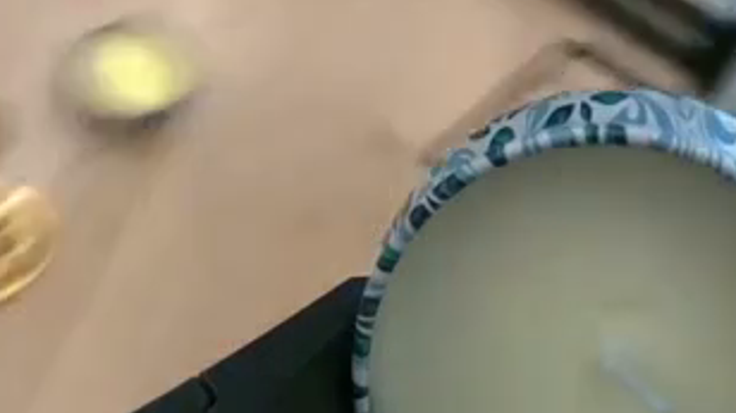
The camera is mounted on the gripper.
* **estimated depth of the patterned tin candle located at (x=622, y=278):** 3.3in
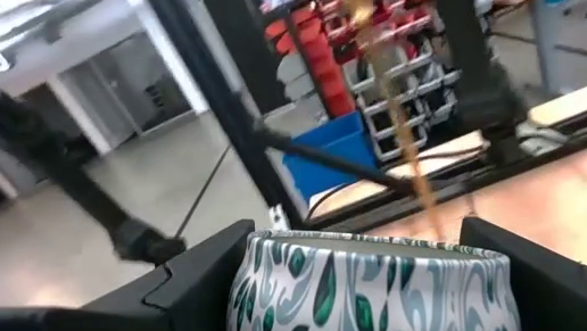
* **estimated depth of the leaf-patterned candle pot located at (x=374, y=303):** 2.4in
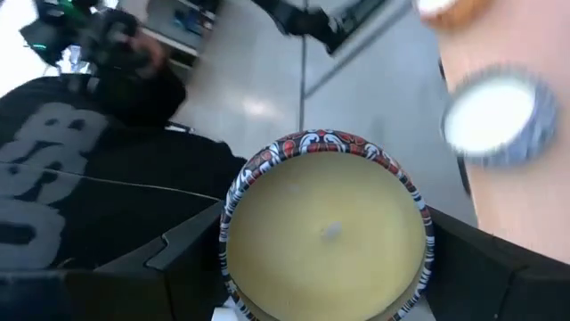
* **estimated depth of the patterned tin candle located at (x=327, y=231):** 3.6in
